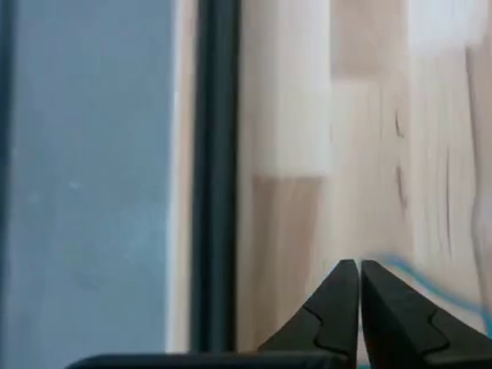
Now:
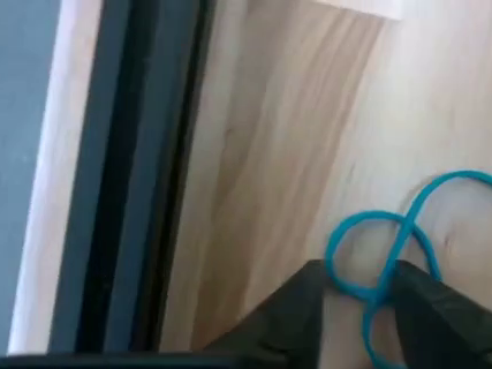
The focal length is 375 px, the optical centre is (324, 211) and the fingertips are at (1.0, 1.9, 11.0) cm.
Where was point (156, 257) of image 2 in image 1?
[229, 315]
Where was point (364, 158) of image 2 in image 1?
[326, 244]
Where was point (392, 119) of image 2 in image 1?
[336, 224]
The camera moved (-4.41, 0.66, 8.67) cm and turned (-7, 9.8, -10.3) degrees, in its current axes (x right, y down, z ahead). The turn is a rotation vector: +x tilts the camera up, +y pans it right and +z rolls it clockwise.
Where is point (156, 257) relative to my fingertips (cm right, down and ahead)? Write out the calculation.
Same point in image 1: (229, 315)
Lens distortion: small, but there's too little parallax to triangulate reliably
Depth by eye ≈ 9.1 cm
Right of the camera = (x − centre x) × depth ÷ focal length = (156 − 324) × 9.1 ÷ 375 = -4.1 cm
Down from the camera = (y − centre y) × depth ÷ focal length = (257 − 211) × 9.1 ÷ 375 = 1.1 cm
From the fingertips = (right, down, depth) − fingertips = (-4.1, 1.1, 9.1) − (1.0, 1.9, 11.0) = (-5.1, -0.8, -1.9) cm
Would the fingertips close on that exact spot? no
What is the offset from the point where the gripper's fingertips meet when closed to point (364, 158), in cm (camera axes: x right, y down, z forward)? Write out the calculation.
Same point in image 1: (326, 244)
Lens distortion: small
With the camera's turn undone = (326, 244) rotated by (7, -9.8, 10.3) degrees = (260, 192)
Disparity in x = 260 − 364 = -104 px
Pixels from centre = 260 − 324 = -64 px
Depth = (focal length × move right − pixels from centre × move ahead) ÷ disparity = (375 × (-4.41) − (-64) × 8.67) ÷ (-104) = (-1653.75 − (-554.88)) ÷ (-104) = -1098.87 ÷ (-104) = 10.6 cm
Right of the camera = (x − centre x) × depth ÷ focal length = (364 − 324) × 10.6 ÷ 375 = 1.1 cm
Down from the camera = (y − centre y) × depth ÷ focal length = (158 − 211) × 10.6 ÷ 375 = -1.5 cm
From the fingertips = (right, down, depth) − fingertips = (1.1, -1.5, 10.6) − (1.0, 1.9, 11.0) = (0.1, -3.4, -0.4) cm
Would the fingertips close on that exact spot? no
